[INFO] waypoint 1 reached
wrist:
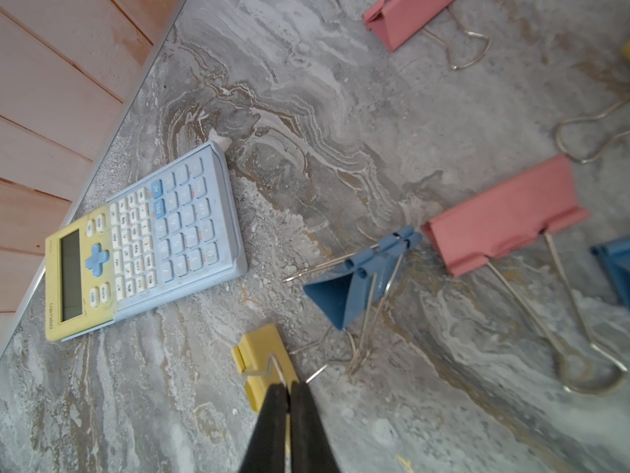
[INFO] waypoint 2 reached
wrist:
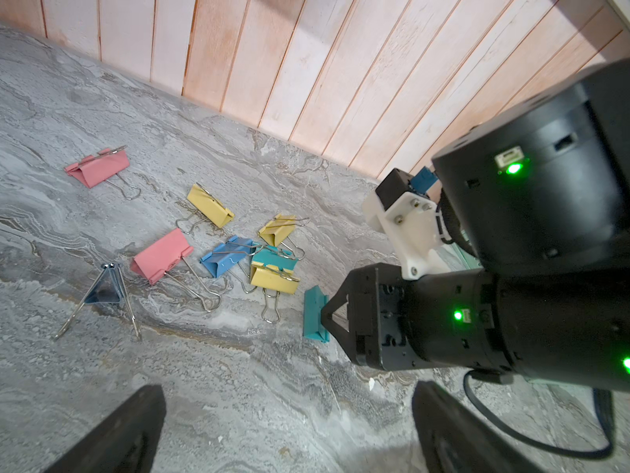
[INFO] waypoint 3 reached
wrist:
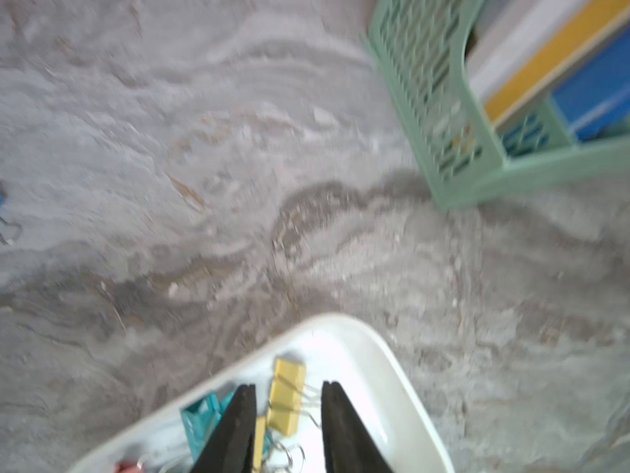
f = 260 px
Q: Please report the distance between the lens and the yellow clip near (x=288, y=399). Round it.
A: 9 inches
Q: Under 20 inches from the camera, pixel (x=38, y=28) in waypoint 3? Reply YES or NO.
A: YES
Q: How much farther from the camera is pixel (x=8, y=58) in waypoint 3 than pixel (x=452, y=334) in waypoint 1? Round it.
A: 6 inches
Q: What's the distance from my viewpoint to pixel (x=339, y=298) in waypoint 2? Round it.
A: 8 inches
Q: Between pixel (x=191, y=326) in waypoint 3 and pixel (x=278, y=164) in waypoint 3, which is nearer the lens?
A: pixel (x=191, y=326) in waypoint 3
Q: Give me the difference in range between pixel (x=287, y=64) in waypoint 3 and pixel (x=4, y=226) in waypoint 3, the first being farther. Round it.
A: 5 inches
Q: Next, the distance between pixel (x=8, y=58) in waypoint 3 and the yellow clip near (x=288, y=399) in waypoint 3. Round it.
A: 18 inches
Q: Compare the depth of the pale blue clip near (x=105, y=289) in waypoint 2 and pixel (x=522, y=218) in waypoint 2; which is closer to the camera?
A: pixel (x=522, y=218) in waypoint 2
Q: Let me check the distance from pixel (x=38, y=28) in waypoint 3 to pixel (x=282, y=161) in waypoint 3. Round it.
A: 13 inches
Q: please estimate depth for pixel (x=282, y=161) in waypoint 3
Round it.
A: 12 inches
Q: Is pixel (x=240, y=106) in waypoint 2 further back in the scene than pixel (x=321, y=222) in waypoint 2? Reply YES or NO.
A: YES
